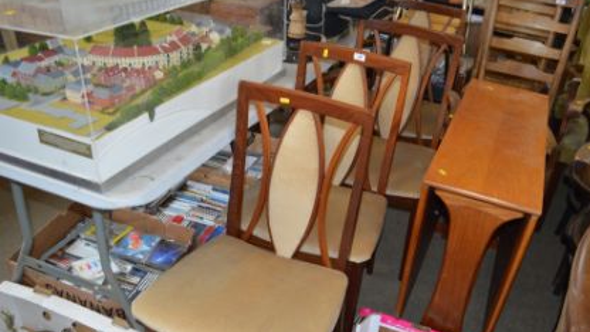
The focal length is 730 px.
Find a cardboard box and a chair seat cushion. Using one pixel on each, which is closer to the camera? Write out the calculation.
Cardboard box: pixel (64, 229), depth ≈ 200.3 cm
Chair seat cushion: pixel (246, 307), depth ≈ 156.2 cm
Depths: 156.2 < 200.3
Closer: chair seat cushion
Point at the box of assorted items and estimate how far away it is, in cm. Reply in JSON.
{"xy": [84, 263], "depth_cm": 189.9}
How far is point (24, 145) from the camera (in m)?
1.543
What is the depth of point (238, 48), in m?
1.948
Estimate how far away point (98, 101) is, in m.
1.506
